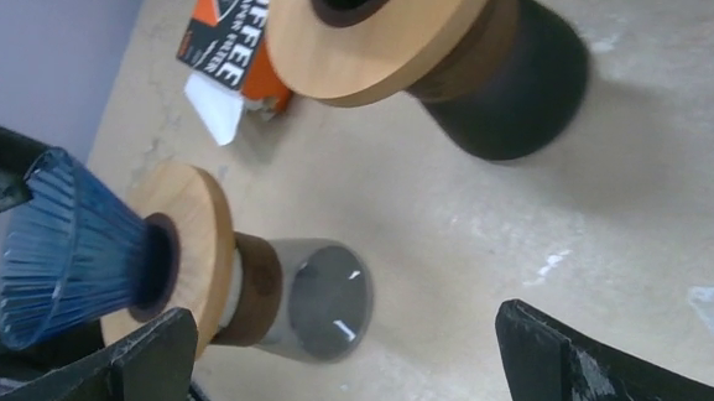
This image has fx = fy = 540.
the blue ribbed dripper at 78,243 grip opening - 7.4 cm
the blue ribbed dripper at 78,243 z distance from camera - 23.3 cm
